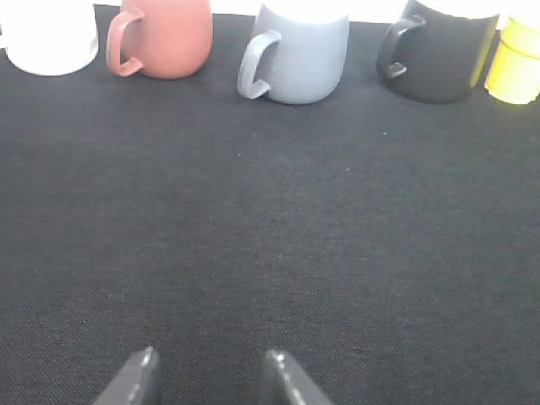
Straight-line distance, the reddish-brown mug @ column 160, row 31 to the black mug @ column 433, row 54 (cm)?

They're about 24.9 centimetres apart.

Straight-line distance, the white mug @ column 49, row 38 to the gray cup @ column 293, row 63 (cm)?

They're about 22.8 centimetres apart.

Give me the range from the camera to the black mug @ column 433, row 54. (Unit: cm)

Roughly 51.6 centimetres from the viewpoint.

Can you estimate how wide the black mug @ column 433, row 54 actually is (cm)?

I'd put it at 9.7 centimetres.

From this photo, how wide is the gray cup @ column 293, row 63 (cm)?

9.0 centimetres wide.

